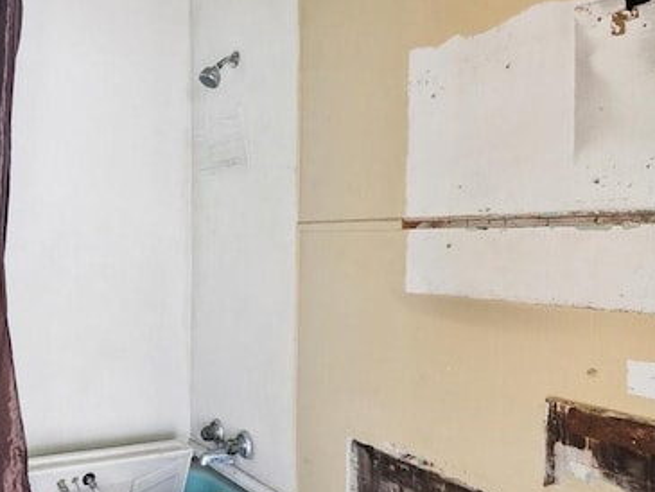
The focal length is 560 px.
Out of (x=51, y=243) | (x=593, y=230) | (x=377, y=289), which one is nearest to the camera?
(x=593, y=230)

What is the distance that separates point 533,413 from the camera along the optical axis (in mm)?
1135

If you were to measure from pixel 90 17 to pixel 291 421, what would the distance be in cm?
155

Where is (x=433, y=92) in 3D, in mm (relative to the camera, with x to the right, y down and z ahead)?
(227, -344, 1310)

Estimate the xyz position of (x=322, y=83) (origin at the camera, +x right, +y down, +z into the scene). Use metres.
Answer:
(-0.02, -0.45, 1.58)

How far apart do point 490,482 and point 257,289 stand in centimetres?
89

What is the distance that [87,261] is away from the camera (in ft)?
6.28

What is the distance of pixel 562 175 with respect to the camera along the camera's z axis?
110 centimetres

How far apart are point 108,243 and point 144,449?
75 centimetres

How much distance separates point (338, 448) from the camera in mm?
1521

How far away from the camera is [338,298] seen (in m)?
1.53

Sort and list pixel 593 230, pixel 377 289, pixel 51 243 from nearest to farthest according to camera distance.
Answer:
pixel 593 230 < pixel 377 289 < pixel 51 243

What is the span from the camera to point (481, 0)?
1218mm

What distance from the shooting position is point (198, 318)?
6.90 ft

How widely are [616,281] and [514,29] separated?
51 centimetres

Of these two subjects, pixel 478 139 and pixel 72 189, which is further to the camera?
pixel 72 189

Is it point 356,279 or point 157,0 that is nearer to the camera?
point 356,279

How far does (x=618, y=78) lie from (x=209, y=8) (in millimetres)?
1480

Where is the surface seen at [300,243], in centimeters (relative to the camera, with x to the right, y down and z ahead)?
(-9, -1, 165)

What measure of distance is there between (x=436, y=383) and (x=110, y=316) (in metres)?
1.23

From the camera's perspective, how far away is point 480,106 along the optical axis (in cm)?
123

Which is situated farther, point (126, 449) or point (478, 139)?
point (126, 449)

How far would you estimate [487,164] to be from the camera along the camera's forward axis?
1213 millimetres
